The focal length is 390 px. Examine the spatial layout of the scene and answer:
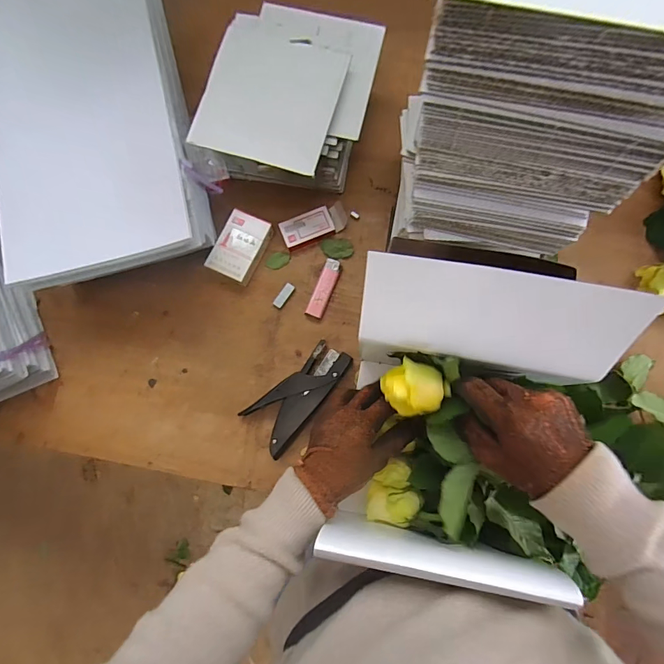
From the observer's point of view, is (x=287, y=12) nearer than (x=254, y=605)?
No

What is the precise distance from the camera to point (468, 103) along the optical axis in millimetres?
250

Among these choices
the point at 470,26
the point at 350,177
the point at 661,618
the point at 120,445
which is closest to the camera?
the point at 470,26

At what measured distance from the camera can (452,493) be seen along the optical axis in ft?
1.08

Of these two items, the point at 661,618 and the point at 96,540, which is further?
the point at 96,540

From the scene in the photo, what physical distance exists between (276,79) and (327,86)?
0.199ft

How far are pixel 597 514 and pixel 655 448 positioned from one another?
15.5 cm

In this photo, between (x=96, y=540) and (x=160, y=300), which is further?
(x=96, y=540)

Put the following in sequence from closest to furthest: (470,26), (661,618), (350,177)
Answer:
(470,26), (661,618), (350,177)

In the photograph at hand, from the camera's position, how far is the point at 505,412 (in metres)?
0.30

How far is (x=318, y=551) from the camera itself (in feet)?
1.01

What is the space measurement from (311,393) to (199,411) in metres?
0.15

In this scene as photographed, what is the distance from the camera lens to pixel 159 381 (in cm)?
51.9

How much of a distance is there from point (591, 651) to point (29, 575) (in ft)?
5.60

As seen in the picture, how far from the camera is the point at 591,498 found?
271 millimetres

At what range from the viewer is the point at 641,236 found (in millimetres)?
514

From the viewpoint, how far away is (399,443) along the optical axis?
403 mm

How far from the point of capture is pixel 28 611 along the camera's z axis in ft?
4.19

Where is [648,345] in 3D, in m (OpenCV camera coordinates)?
(0.407, 0.018, 0.481)

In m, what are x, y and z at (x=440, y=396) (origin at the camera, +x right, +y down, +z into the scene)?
(0.099, 0.059, 0.344)

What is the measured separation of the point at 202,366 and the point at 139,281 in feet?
0.47

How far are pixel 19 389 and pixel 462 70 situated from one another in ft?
1.92

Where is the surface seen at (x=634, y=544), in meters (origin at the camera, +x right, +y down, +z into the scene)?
(0.211, 0.149, 0.253)
